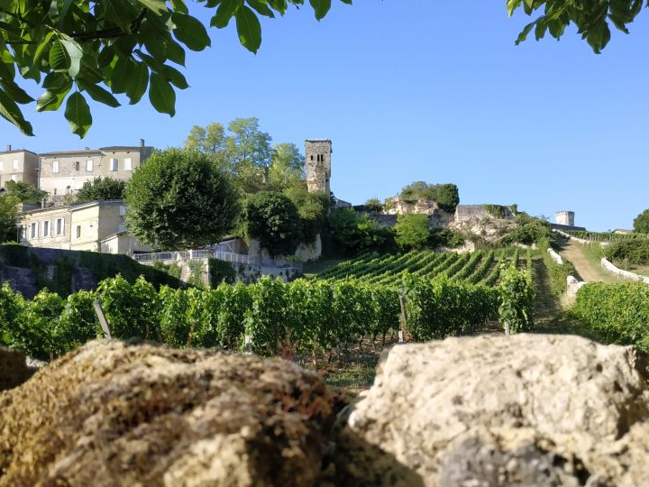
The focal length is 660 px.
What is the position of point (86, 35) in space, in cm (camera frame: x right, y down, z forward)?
(-113, -99, 319)

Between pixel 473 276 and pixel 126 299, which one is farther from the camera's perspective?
pixel 473 276

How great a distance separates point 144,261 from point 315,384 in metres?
41.0

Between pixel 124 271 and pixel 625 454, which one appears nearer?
pixel 625 454

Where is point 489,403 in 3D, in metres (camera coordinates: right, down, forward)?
(0.40, 0.39, 1.58)

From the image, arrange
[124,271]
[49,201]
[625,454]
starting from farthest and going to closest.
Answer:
[49,201], [124,271], [625,454]

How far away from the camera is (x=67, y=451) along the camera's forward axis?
1.54 metres

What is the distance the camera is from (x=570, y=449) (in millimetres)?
1470

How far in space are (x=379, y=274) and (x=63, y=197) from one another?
42872mm

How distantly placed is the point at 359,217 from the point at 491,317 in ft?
114

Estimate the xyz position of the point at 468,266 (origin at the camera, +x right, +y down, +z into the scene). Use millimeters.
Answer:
(12763, 2041, 58100)

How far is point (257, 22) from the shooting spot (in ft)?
11.0

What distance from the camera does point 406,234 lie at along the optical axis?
70.8m

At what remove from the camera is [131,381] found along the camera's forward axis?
1.61 meters

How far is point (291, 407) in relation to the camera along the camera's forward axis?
1.63 m

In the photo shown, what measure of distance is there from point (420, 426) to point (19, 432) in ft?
3.52

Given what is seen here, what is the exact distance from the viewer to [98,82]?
3.26 metres

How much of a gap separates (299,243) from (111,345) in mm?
59602

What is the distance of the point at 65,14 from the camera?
2.90m

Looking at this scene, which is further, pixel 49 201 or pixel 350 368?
pixel 49 201

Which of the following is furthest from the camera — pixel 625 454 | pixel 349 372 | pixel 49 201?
pixel 49 201

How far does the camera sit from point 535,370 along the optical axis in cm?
165

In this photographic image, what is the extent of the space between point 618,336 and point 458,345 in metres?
18.9
